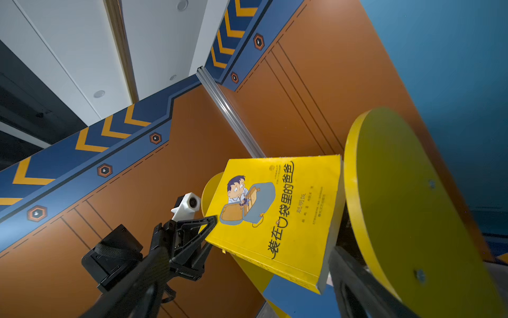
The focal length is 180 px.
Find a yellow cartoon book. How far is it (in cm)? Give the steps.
Position in the image: (279, 199)
Endpoints: (261, 267), (288, 157)
Size in the image = √((288 - 261)² + (267 - 157)²) = 113 px
True size ≈ 14.3 cm
Distance = focal length · true size / size in the image = 180 · 14.3 / 113 = 22.8 cm
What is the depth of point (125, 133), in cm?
67.5
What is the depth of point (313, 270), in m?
0.169
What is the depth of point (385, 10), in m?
0.341
